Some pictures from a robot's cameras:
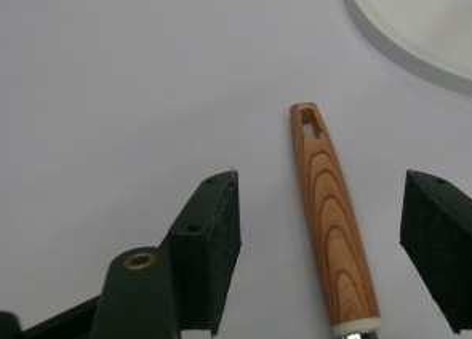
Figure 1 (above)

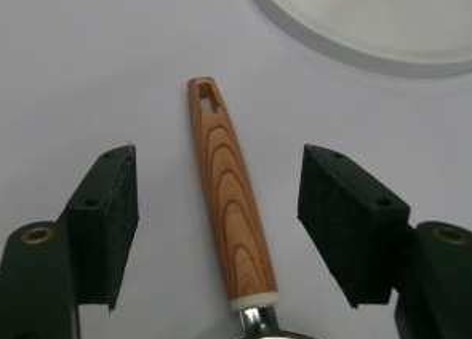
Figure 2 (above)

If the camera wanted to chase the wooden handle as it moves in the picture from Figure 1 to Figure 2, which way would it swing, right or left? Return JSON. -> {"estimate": "left"}
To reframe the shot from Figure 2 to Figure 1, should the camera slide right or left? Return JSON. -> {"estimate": "left"}
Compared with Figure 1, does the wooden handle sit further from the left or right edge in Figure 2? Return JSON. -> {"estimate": "right"}
